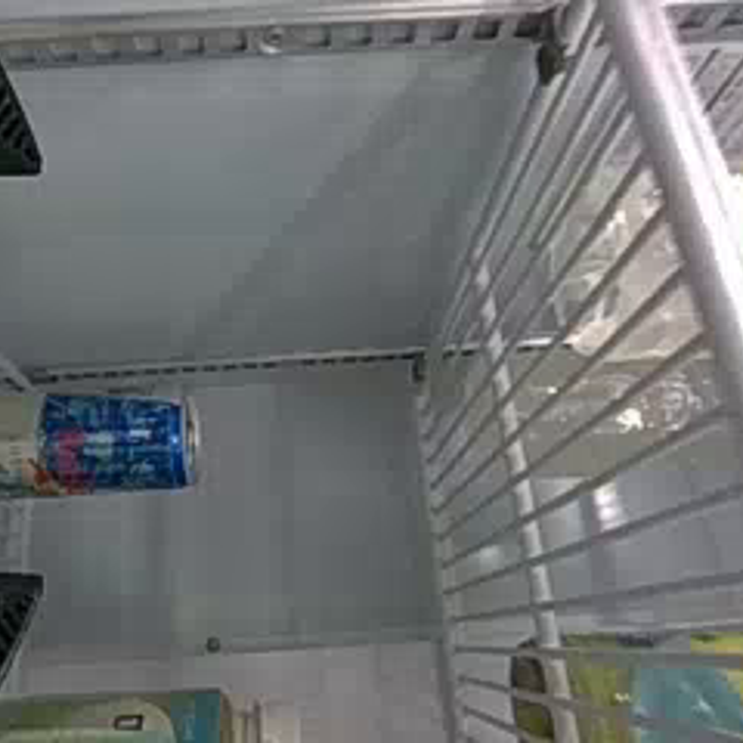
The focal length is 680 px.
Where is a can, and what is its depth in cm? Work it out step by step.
Location: (4, 447)
Endpoints: (53, 393), (57, 492)
Size in pixels = sqrt((57 - 53)^2 + (492 - 393)^2) = 99 px
Physical size ≈ 4.7 cm
Distance from the camera = focal length * physical size / size in pixels = 680 * 4.7 / 99 = 32.3 cm
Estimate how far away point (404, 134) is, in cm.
27.0
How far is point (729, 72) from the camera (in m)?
0.25
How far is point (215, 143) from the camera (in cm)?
26.8
